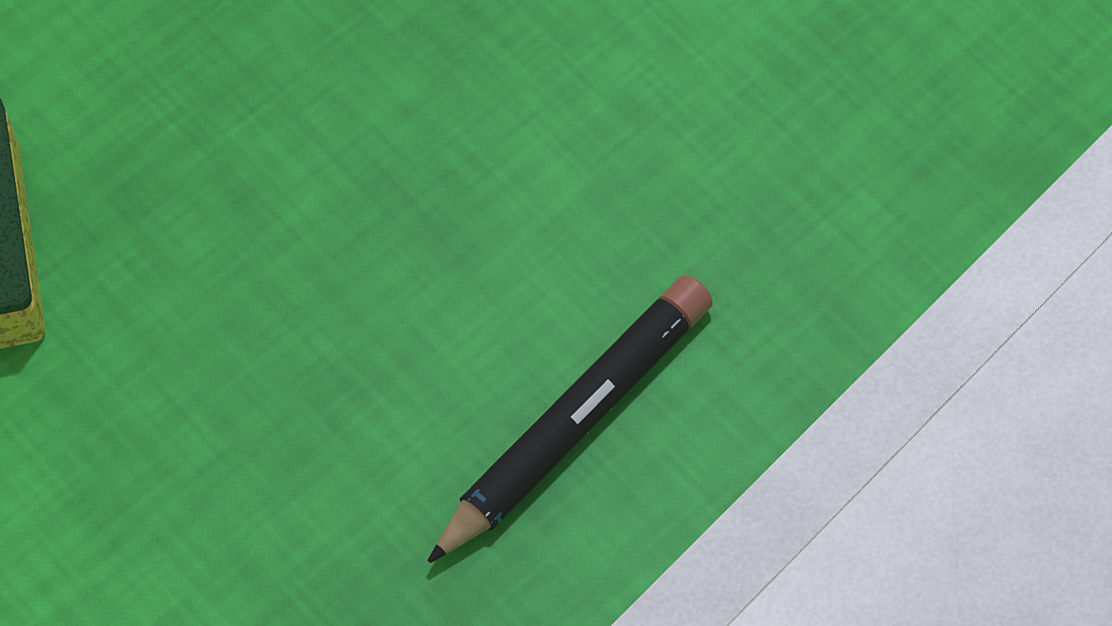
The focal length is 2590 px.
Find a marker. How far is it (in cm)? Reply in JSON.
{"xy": [575, 413], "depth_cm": 69.6}
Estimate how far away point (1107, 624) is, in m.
0.36
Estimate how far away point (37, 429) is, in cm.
70.8
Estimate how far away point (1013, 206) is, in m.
0.74
